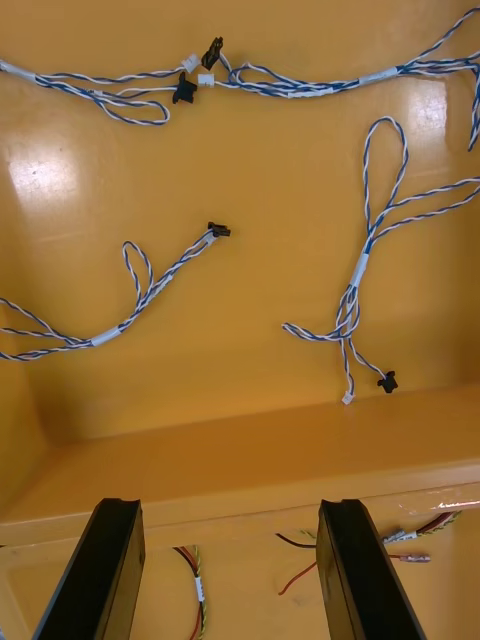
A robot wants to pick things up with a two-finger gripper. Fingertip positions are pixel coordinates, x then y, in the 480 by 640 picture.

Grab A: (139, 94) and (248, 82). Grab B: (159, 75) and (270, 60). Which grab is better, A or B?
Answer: B

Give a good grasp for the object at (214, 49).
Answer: [[193, 37], [234, 84]]

